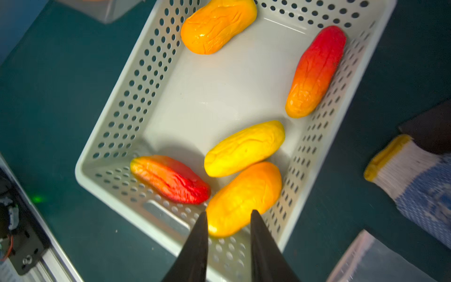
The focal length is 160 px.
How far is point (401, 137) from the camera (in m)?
0.214
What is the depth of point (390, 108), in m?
0.224
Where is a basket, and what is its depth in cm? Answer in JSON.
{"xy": [185, 98], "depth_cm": 27.1}
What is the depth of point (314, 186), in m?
0.231
